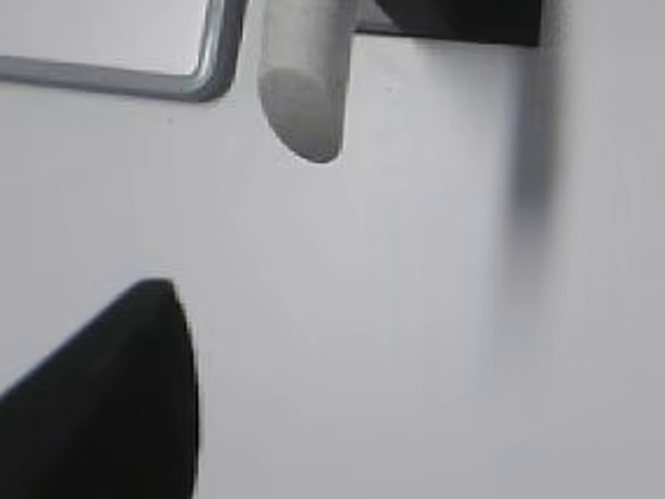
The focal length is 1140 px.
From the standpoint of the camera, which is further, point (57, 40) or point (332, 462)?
point (57, 40)

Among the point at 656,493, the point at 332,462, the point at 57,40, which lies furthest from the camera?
the point at 57,40

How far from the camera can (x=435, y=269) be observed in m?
0.397

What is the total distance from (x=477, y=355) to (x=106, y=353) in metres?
0.297

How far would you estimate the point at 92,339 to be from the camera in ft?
0.349

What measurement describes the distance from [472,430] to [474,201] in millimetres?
77

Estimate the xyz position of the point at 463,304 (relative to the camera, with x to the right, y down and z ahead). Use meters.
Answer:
(0.045, 0.019, 0.394)

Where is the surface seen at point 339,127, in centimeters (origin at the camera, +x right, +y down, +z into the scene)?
(0.1, -2.9, 27.6)

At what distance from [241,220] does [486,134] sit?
0.093m

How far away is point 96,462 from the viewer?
0.331ft

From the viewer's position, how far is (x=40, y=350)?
43.6cm

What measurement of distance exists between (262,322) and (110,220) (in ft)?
0.224

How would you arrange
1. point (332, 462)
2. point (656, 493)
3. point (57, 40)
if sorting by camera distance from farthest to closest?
point (57, 40) → point (332, 462) → point (656, 493)

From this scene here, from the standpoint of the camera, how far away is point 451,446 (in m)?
0.393

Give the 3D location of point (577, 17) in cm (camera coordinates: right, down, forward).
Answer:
(8.5, -8.1, 38.8)

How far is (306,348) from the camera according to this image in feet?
1.341

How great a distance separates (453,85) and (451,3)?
32 mm

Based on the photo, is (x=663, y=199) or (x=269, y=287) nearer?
(x=663, y=199)

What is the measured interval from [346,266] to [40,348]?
0.375ft

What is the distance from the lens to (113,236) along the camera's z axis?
0.431 metres

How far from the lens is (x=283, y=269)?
1.353ft

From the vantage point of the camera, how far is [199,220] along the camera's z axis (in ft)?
1.385

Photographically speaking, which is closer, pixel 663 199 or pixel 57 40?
pixel 663 199
